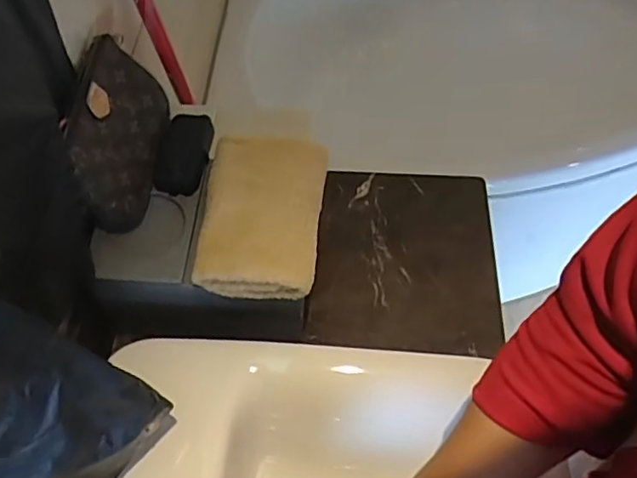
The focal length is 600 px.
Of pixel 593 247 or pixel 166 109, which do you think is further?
pixel 166 109

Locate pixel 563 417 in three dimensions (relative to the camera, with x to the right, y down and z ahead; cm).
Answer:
(16.0, 11.7, 40.4)

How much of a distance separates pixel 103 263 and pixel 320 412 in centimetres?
26.6

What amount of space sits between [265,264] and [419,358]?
0.584ft

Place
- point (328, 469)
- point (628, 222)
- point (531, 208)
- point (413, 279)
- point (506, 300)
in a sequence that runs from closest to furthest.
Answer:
point (628, 222)
point (328, 469)
point (413, 279)
point (531, 208)
point (506, 300)

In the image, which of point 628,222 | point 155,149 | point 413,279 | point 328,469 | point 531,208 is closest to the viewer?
point 628,222

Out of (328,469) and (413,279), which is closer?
(328,469)

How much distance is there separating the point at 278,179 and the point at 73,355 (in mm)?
302

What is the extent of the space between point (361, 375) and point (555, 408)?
22.5 centimetres

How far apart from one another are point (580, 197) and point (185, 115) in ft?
2.921

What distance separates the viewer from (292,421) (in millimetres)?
590

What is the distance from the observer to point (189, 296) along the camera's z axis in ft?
1.998

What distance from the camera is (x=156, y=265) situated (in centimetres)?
59.7

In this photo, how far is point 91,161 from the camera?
0.566m

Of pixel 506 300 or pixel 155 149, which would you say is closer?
pixel 155 149

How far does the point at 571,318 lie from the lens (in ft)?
1.320

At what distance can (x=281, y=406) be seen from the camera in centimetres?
58.8

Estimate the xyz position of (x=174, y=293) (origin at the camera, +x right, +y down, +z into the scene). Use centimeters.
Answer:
(-14.9, 5.7, 60.8)

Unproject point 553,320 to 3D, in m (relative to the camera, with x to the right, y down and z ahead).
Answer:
(0.154, 0.054, 0.405)

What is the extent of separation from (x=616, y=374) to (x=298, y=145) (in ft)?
1.253

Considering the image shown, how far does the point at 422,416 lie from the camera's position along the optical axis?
59.1 centimetres

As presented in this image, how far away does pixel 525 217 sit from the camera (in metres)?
1.259

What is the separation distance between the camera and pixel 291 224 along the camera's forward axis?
598mm
